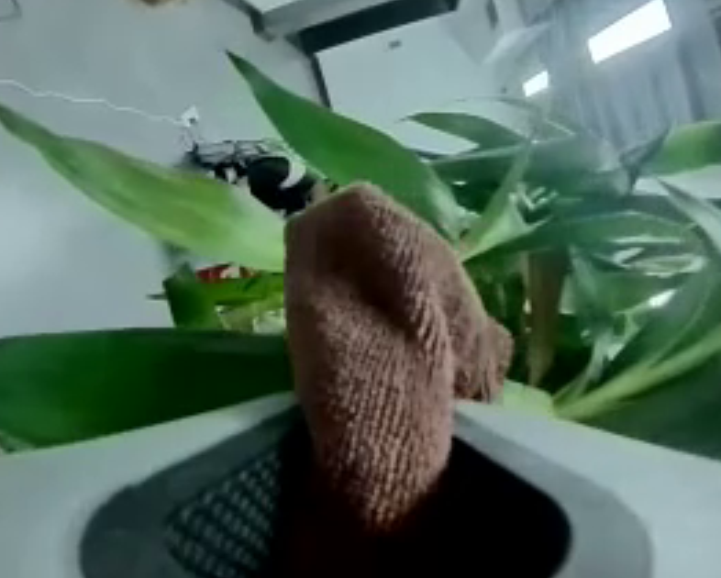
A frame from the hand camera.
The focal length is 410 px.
Q1. Estimate the distance from the camera to the cloth at (378, 342). [centimeters] Roughly is fine. Spell it out.
A1. Nine centimetres

Q2. What's the camera depth reading for the spot at pixel (282, 28)? [centimeters] Roughly is fine. Spell it out.
A2. Three hundred seventy-six centimetres

Q3. What depth would a depth sensor at the camera report for the spot at pixel (323, 427)? [centimeters] Roughly is fine. Spell it out.
A3. Nine centimetres

Q4. Of the spot at pixel (72, 64) and the spot at pixel (631, 155), which has the smaller depth?
A4. The spot at pixel (631, 155)

